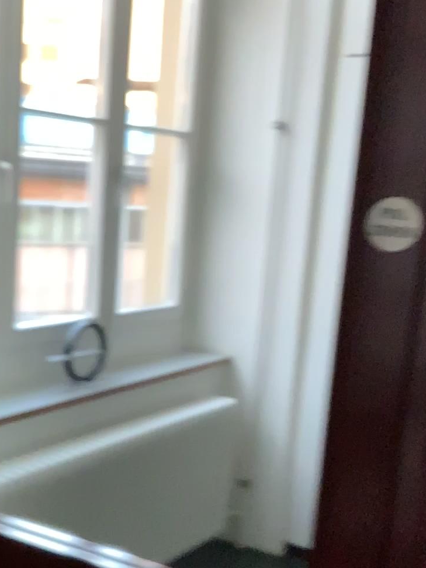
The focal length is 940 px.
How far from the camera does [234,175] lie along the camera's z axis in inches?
163

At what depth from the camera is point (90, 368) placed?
3638 millimetres

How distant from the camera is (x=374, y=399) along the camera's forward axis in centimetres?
110

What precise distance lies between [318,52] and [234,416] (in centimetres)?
156

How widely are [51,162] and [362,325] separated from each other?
3.68 metres

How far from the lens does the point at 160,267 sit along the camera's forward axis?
13.5 feet

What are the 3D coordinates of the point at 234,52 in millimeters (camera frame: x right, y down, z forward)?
(88, -970, 4126)

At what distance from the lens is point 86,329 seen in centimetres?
361

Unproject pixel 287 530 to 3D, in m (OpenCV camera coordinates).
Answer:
(0.32, 1.06, 3.99)

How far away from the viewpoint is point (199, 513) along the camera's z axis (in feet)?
12.4

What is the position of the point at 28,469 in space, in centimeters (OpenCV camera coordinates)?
(-58, 58, 289)

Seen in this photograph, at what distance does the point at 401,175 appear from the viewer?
107 centimetres

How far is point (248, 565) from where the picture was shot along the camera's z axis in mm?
3923

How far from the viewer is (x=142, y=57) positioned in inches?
168
